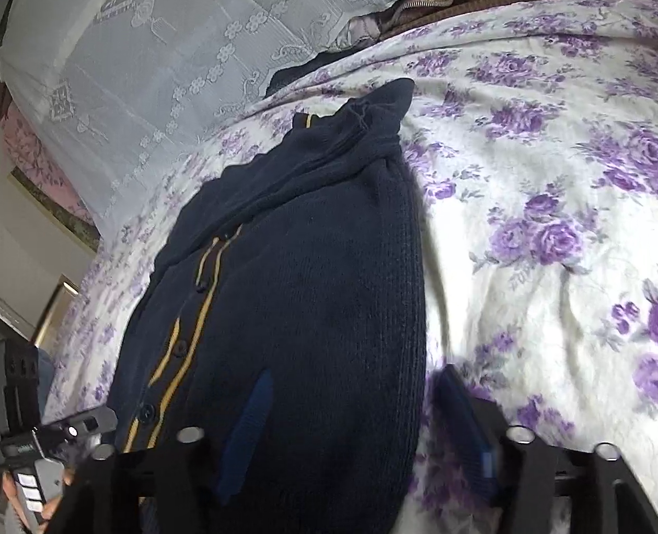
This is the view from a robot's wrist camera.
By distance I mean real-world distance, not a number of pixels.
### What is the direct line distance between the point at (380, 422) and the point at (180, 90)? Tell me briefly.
Looks like 0.876 m.

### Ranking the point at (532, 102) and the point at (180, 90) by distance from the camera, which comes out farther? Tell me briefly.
My answer is the point at (180, 90).

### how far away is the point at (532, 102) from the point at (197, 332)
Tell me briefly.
About 0.277 m.

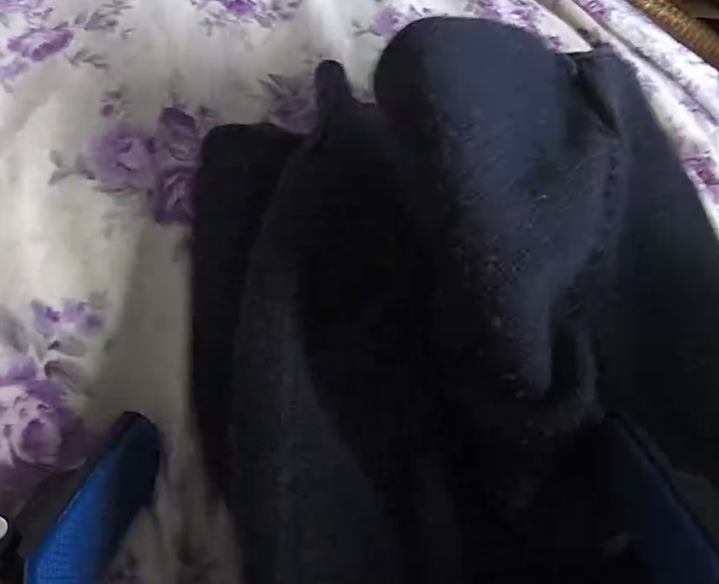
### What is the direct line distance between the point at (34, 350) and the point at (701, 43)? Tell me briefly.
Looks like 0.716 m.

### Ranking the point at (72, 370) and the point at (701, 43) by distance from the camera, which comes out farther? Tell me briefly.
My answer is the point at (701, 43).

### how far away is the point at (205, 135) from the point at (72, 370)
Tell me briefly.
About 0.077 m.

